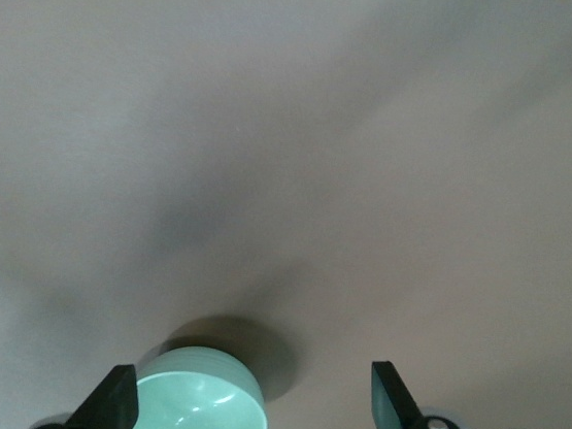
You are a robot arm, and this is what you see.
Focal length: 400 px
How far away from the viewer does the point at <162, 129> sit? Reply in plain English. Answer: The image puts the point at <162, 129> at a depth of 11.2 inches.
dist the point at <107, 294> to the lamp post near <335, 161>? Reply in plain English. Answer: I don't see a lamp post.
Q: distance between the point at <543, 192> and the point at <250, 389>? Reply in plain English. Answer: A string stretched from the point at <543, 192> to the point at <250, 389> would measure 11.0 inches.
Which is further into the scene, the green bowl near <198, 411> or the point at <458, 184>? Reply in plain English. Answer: Of the green bowl near <198, 411> and the point at <458, 184>, the one with the larger depth is the green bowl near <198, 411>.
